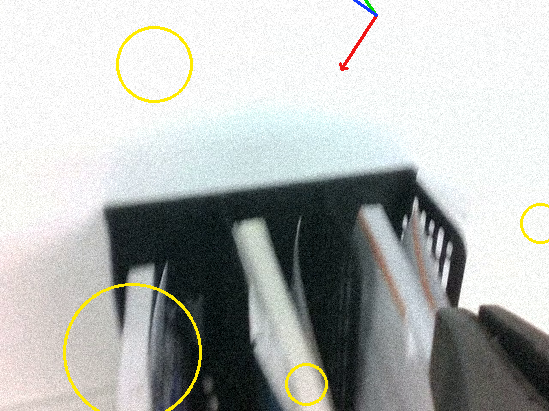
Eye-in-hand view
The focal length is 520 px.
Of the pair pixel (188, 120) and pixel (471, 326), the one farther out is pixel (188, 120).
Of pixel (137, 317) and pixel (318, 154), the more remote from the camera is pixel (318, 154).
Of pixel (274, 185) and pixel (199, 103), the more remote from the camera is pixel (274, 185).
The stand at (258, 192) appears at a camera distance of 410 millimetres.
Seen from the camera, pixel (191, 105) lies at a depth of 357 millimetres.
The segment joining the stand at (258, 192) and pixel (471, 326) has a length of 317 millimetres.
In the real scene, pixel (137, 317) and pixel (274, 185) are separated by 150 millimetres, point to point.
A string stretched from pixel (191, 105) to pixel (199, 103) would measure 5 millimetres.
